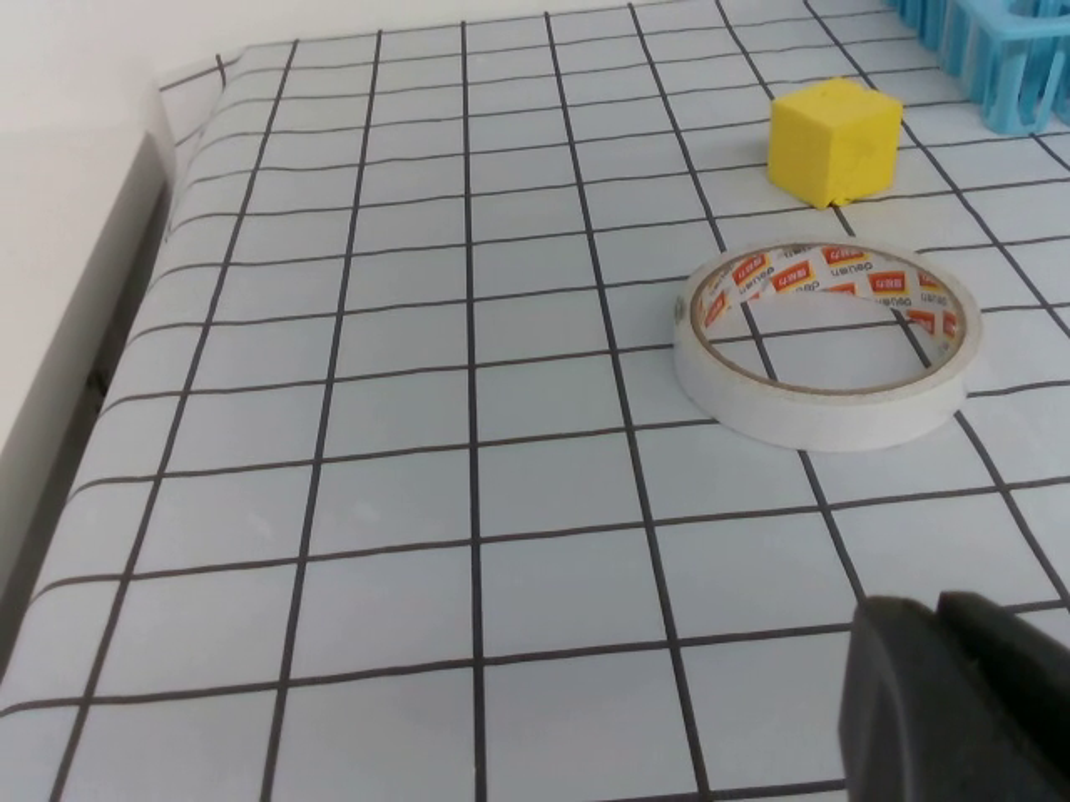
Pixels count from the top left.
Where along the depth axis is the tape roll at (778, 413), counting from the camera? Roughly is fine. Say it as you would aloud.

Twelve inches

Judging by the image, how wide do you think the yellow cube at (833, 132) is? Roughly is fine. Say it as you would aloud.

Two inches

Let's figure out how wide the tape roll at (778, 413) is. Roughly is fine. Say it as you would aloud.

Four inches

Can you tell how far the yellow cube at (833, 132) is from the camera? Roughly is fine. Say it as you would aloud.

Fifteen inches

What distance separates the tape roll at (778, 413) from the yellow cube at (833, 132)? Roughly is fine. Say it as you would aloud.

Six inches

